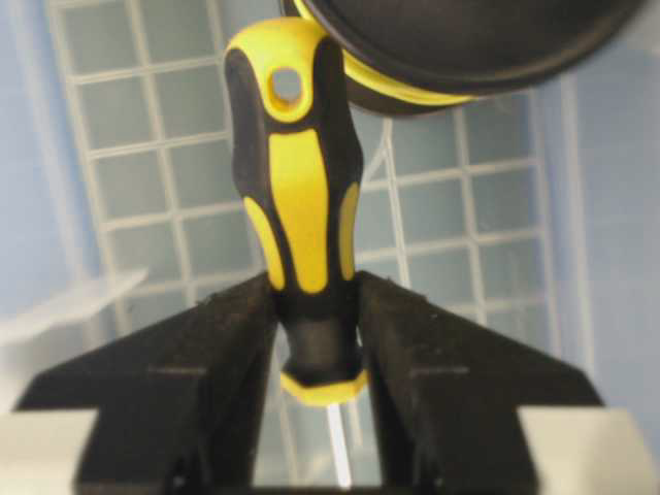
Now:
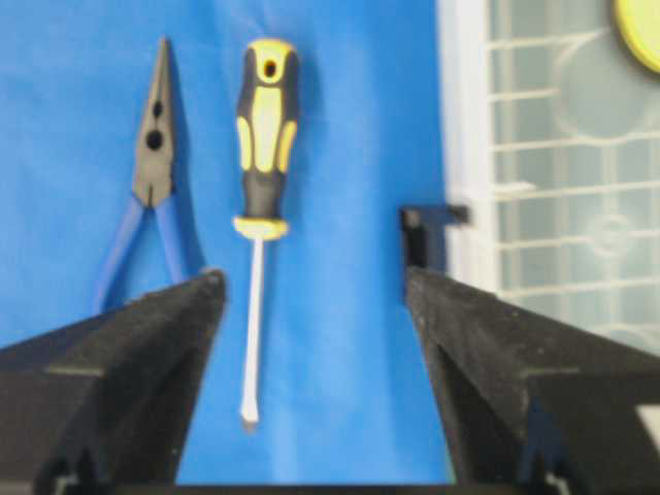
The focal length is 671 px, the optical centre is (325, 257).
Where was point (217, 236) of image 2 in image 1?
out of view
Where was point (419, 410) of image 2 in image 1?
out of view
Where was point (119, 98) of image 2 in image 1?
out of view
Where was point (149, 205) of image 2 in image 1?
out of view
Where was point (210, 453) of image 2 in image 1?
out of view
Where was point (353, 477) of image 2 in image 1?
out of view
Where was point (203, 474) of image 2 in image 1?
out of view
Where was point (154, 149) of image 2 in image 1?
out of view
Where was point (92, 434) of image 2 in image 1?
on the gripper
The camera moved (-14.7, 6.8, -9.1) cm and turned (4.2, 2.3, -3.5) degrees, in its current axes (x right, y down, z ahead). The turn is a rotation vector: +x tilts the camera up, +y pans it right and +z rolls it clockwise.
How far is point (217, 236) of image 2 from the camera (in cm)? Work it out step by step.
Same point in image 1: out of view, so can't triangulate
Depth by eye ≈ 31.1 cm
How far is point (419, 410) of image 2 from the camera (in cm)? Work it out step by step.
Same point in image 1: out of view, so can't triangulate
Depth by eye ≈ 32.0 cm
